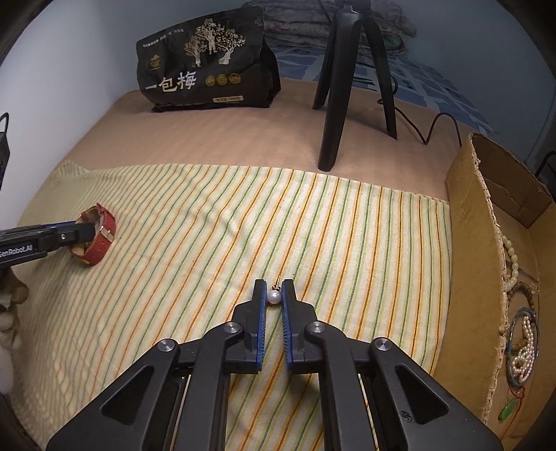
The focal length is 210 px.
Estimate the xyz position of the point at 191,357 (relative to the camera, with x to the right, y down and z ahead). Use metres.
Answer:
(-0.030, 0.047, 0.065)

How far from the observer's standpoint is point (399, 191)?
0.156 meters

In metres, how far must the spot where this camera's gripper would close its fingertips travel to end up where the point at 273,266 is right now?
0.014

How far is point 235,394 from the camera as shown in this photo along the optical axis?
8.9 cm

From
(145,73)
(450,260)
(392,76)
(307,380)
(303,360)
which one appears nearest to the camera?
(303,360)

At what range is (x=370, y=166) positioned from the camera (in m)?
0.183

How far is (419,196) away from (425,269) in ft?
0.225

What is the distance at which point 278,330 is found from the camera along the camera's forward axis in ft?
0.361

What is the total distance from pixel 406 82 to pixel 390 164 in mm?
479

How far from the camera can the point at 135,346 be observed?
0.103m

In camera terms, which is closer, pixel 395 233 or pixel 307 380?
pixel 307 380

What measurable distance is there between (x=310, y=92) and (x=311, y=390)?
0.365m

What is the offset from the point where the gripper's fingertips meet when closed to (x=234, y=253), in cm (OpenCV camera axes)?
(-2.7, -2.2, 0.9)

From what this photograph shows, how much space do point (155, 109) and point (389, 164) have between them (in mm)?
392

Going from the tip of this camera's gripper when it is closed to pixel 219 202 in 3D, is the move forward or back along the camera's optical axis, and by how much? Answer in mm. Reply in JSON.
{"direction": "forward", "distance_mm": 33}

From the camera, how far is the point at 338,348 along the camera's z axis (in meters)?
0.065

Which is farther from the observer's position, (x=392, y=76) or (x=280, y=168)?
(x=392, y=76)

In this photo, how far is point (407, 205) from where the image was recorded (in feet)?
0.492

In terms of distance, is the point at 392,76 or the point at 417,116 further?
the point at 392,76

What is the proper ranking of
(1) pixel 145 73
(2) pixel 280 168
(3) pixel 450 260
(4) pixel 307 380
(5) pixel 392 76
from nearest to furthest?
(4) pixel 307 380, (3) pixel 450 260, (2) pixel 280 168, (1) pixel 145 73, (5) pixel 392 76

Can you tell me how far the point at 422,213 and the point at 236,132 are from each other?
209mm

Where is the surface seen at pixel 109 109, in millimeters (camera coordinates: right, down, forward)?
(-421, -311, 360)

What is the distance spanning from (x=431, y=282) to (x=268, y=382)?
12.0 cm

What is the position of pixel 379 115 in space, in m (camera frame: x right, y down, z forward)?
(0.148, -0.161, 0.240)

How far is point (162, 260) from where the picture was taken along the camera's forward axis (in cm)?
13.8

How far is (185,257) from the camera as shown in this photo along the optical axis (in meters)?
0.138

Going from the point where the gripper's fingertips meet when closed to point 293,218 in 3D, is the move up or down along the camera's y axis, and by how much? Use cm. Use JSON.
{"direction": "up", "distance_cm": 4.5}
